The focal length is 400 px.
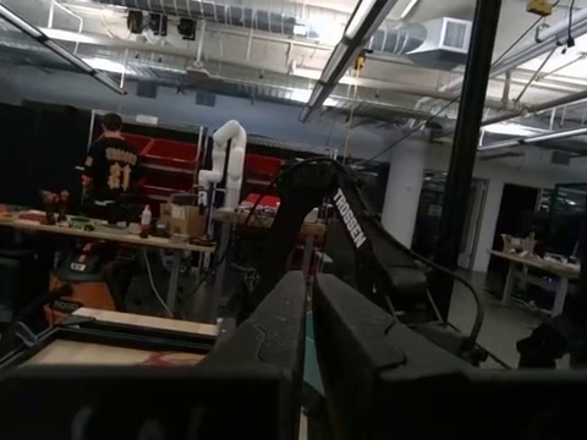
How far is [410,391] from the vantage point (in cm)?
5.1

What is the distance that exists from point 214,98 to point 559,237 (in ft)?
14.706

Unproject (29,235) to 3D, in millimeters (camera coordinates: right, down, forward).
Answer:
(-1968, 114, 2855)

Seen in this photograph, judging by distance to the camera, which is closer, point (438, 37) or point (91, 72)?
point (438, 37)

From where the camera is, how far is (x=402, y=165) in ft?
16.594

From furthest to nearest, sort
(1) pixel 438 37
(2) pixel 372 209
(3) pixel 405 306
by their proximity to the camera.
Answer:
(1) pixel 438 37 > (2) pixel 372 209 > (3) pixel 405 306

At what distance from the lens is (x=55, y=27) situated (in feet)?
13.462

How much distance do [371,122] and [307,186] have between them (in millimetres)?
4741

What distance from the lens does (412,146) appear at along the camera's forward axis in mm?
5070

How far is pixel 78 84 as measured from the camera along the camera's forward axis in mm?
4853

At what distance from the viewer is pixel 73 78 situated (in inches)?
190.76

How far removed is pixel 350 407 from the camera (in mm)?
74

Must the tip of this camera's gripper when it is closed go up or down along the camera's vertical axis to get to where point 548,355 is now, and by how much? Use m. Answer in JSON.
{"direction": "down", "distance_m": 0.249}

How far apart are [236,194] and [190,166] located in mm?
1141

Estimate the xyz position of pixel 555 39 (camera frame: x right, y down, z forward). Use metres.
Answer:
(1.964, -1.352, 3.030)

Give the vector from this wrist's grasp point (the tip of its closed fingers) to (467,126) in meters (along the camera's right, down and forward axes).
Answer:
(0.311, -0.190, 0.622)

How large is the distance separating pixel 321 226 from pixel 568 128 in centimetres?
380.2

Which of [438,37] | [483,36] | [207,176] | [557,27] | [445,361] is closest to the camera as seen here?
[445,361]

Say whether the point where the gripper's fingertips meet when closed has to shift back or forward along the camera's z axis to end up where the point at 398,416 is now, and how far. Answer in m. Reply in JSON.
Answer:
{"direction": "back", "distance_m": 0.056}

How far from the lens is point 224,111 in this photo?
501.2 cm

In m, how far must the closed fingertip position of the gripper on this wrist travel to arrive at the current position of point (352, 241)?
0.409

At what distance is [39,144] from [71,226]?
1.736 meters

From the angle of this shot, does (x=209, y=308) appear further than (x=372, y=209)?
Yes

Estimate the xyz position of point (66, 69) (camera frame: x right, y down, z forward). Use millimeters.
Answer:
(-2846, -1895, 4829)

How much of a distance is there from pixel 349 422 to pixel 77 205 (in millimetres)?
3716

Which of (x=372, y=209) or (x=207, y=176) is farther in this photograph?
(x=207, y=176)

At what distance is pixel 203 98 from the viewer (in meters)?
5.002
